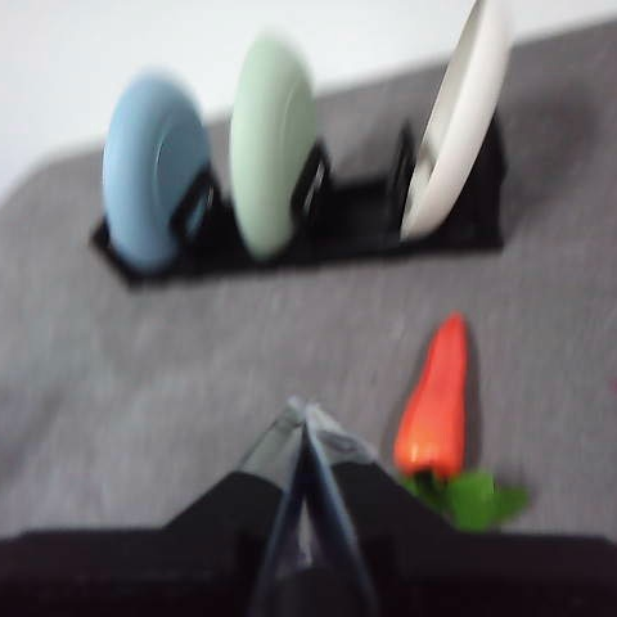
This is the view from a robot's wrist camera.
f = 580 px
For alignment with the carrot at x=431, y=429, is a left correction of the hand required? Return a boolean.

false

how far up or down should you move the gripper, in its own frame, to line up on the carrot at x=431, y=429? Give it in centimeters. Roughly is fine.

down 12

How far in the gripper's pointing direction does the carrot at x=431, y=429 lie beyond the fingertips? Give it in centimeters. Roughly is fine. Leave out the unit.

18

